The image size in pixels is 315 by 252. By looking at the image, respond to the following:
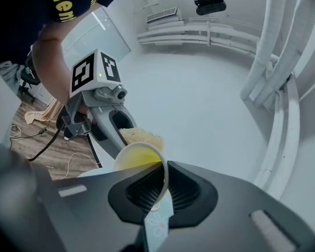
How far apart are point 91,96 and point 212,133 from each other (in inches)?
39.65

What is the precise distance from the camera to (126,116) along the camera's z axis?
0.639 ft

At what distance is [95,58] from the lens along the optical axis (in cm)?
10.7

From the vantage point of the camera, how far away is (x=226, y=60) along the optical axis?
993 millimetres

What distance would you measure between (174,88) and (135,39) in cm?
199.3

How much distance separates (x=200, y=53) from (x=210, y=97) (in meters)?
1.08

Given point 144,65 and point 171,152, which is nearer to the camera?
point 171,152

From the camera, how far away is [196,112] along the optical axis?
981 millimetres

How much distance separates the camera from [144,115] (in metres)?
1.26

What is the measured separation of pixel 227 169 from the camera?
0.67 meters

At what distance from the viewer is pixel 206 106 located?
946mm

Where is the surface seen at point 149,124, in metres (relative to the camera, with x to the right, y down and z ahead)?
(-0.103, -0.023, 1.184)

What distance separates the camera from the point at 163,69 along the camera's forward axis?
1.43 meters

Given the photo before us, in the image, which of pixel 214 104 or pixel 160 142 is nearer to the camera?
pixel 160 142

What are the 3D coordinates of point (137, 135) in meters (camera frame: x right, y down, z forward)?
(-0.036, 0.018, 0.157)

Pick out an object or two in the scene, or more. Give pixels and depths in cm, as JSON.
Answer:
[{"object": "sponge", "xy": [143, 136], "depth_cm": 15.7}]

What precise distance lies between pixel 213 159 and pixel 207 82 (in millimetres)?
1007

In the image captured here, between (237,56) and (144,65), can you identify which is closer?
(237,56)
